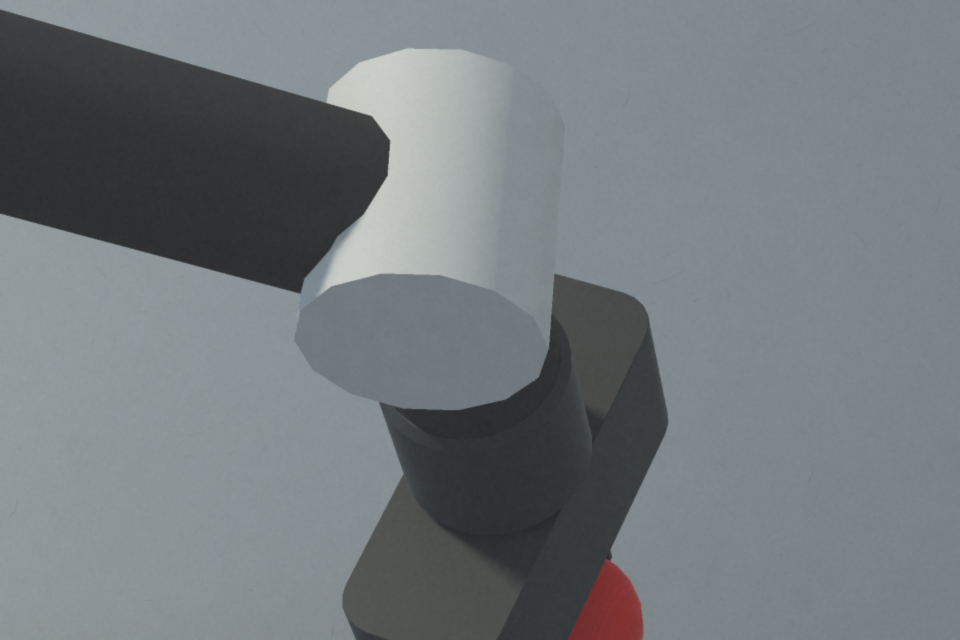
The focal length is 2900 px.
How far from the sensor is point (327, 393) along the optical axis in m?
1.277

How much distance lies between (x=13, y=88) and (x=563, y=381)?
20.6cm

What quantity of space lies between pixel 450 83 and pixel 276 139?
0.057m

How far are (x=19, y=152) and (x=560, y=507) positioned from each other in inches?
9.20

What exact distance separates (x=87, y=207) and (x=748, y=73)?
0.609 metres

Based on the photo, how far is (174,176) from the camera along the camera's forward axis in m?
0.804

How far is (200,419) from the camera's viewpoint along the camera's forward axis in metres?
1.273

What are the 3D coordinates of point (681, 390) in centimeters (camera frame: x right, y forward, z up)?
(8.8, 126.8, -3.1)

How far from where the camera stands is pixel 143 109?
2.629ft

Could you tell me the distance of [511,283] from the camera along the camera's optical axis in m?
0.813

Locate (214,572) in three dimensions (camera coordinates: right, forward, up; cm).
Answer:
(-11.3, 123.1, -10.7)

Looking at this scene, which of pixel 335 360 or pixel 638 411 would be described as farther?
pixel 638 411

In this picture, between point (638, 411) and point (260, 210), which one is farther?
point (638, 411)

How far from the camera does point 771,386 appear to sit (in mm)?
1267

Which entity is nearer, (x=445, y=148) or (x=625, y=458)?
(x=445, y=148)

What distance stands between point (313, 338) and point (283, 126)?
6.3 centimetres

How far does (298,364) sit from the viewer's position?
1286 mm

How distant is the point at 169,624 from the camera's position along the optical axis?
1.218 metres

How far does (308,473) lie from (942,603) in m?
0.276

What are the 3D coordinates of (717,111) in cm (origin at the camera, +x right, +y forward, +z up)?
(11.1, 135.1, 9.7)

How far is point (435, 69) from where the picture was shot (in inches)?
33.09
